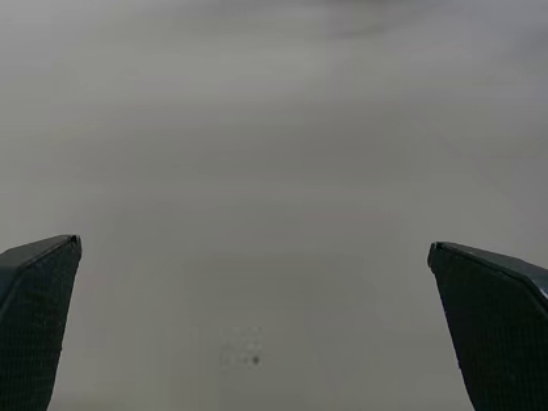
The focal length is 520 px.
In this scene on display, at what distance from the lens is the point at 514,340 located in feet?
0.253

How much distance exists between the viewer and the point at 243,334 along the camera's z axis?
0.139 m

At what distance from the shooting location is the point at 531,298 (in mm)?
74

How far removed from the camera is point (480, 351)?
3.39 inches

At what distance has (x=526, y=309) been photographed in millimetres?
75

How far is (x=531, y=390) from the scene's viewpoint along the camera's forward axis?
2.86 inches

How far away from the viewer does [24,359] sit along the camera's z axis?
6.9 cm

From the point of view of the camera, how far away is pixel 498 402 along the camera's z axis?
0.261ft

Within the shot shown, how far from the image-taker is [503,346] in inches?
3.13
